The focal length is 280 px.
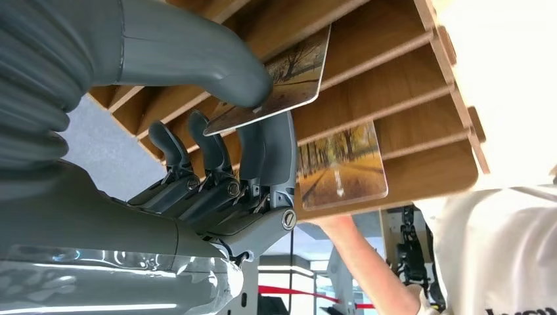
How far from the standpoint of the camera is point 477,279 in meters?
0.41

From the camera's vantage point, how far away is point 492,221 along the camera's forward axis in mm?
417

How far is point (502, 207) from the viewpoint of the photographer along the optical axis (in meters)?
0.41

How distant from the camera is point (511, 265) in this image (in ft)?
1.29

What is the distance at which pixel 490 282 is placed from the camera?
40.2 centimetres

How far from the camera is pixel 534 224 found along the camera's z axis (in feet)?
1.28

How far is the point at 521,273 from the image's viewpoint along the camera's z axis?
38.5 cm

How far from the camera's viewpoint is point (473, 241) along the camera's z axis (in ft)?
1.39
